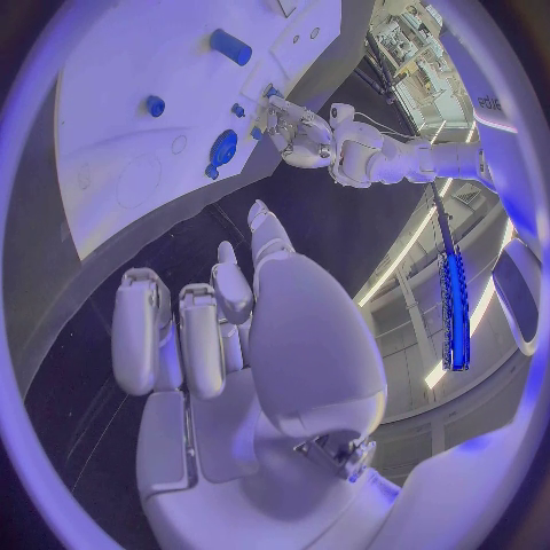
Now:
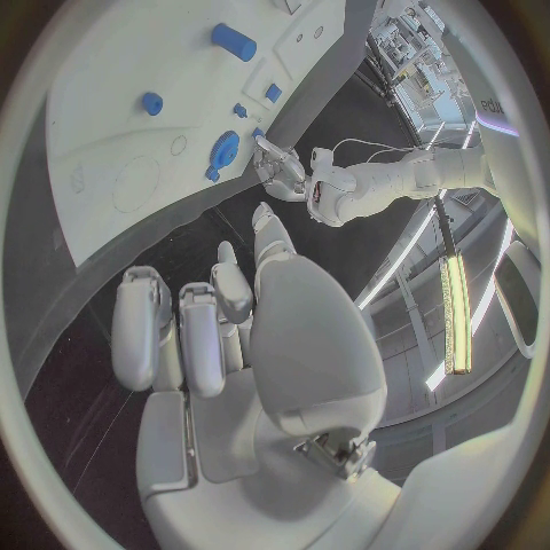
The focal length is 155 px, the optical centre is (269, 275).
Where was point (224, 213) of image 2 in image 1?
[224, 209]
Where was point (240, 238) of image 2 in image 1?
[240, 234]
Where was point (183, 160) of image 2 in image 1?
[184, 159]
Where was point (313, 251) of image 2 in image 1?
[312, 248]
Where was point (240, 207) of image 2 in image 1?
[240, 204]
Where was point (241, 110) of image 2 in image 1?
[239, 110]
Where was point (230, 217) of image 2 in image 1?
[230, 213]
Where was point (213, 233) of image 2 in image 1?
[214, 229]
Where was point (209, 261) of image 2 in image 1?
[210, 257]
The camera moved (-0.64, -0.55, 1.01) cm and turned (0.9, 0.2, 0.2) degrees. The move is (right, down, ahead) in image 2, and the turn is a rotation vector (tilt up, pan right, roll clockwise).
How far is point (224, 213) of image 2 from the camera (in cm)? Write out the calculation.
Same point in image 1: (224, 209)
Lens distortion: too large to triangulate
Depth by eye ~ 81.6 cm
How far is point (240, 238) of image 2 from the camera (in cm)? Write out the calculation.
Same point in image 1: (240, 234)
Lens distortion: too large to triangulate
Depth by eye ~ 87.8 cm
